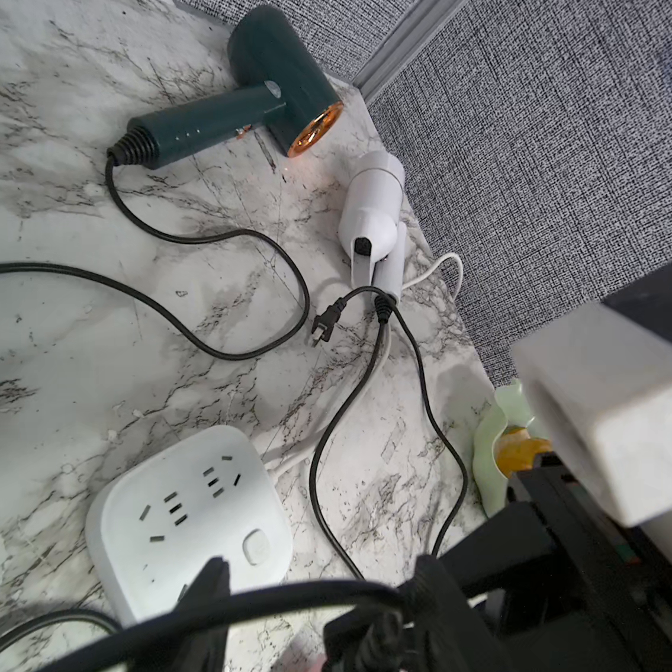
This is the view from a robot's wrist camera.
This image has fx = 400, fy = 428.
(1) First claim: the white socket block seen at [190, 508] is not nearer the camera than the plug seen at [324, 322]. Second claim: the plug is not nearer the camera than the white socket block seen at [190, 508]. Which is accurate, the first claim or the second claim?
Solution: the second claim
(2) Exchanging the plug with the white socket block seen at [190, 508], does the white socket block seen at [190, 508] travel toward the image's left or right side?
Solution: right
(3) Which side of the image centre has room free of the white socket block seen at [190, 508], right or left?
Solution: right
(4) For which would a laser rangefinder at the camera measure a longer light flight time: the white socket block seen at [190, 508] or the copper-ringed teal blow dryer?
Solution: the copper-ringed teal blow dryer
